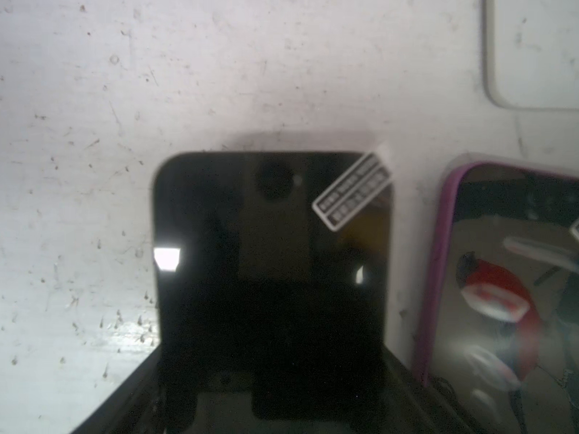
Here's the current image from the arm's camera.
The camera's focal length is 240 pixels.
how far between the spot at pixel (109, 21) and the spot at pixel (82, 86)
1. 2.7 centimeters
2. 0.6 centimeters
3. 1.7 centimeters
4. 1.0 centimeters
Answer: 1
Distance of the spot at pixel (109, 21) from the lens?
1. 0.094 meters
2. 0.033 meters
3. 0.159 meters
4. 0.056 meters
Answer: 1
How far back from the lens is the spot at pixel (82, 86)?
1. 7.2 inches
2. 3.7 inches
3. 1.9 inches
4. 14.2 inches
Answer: 2
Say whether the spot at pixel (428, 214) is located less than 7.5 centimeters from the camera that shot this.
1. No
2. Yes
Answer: 1
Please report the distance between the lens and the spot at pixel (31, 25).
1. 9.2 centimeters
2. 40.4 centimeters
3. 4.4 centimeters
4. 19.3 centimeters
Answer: 1
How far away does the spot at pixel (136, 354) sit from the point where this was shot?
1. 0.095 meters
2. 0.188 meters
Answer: 1
